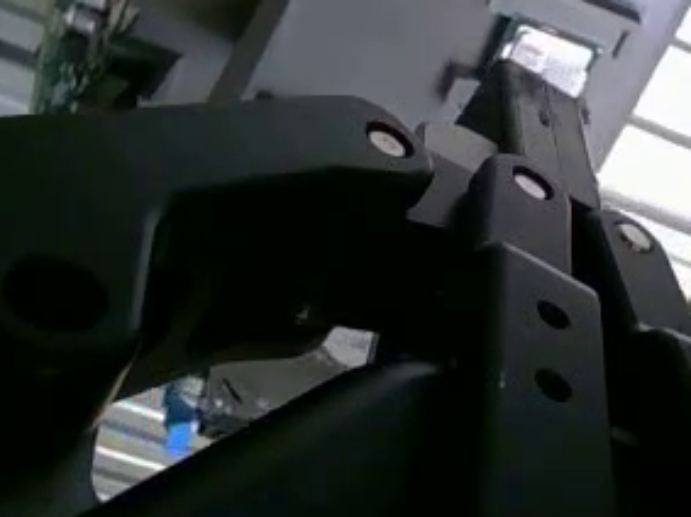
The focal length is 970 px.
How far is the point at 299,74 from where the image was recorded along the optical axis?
1.259ft

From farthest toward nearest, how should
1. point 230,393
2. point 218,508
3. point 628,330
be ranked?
point 230,393
point 628,330
point 218,508

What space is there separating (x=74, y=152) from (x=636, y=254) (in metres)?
0.067

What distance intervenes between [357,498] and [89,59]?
0.936 feet

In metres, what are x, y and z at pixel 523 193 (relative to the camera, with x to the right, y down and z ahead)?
(0.022, -0.008, 0.116)

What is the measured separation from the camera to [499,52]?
357mm

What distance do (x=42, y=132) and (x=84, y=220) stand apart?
0.47 inches

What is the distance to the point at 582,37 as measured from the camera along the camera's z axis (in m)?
0.350

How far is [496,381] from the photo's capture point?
0.261 ft

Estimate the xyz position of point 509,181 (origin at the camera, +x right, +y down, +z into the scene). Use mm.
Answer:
(20, -9, 116)

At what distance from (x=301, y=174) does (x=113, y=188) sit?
0.066 feet

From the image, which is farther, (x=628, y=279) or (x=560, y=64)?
(x=560, y=64)

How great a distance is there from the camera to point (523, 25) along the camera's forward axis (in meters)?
0.348

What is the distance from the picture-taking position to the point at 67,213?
8.0 cm

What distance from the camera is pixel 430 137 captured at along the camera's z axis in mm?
127

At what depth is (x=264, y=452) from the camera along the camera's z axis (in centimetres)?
7.4

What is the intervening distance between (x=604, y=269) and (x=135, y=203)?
0.187 feet

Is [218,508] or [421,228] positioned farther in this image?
[421,228]

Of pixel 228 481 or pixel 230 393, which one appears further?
pixel 230 393

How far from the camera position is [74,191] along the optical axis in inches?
3.24

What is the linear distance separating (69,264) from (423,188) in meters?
0.048

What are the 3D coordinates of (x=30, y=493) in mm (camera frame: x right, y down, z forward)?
(-22, 16, 73)

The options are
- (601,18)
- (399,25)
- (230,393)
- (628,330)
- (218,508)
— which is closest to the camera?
(218,508)
